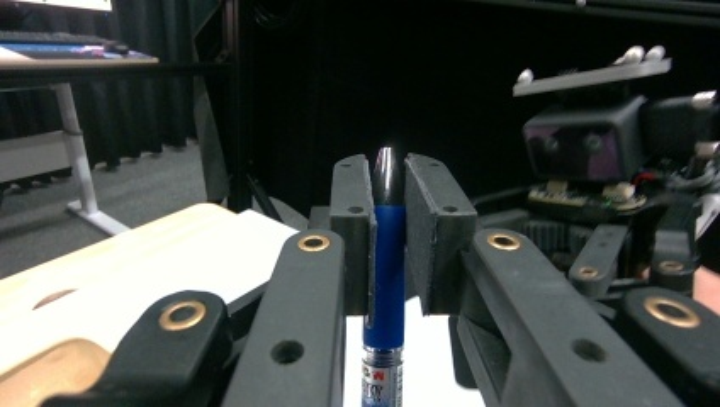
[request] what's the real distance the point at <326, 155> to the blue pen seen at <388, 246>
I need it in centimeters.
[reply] 114.4 centimeters
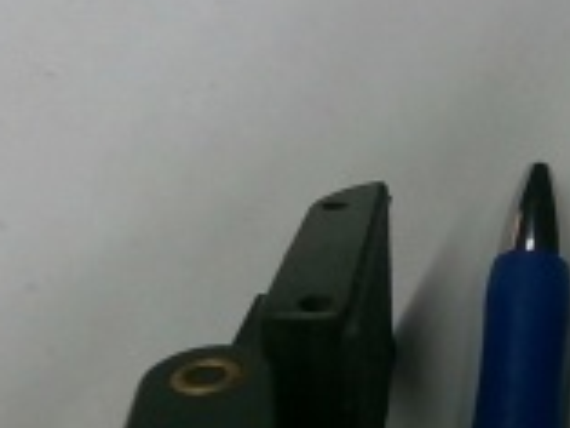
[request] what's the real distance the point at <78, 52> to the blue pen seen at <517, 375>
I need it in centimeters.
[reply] 9.1 centimeters
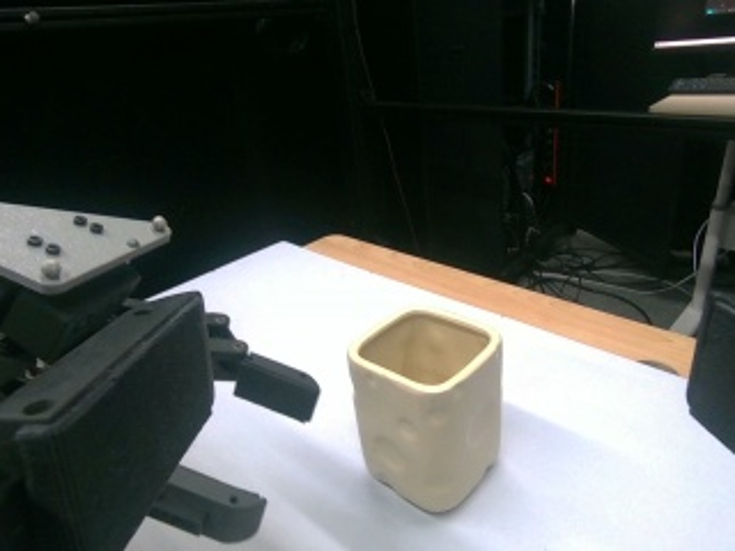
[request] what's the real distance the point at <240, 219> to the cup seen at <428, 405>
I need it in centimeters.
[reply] 132.1 centimeters
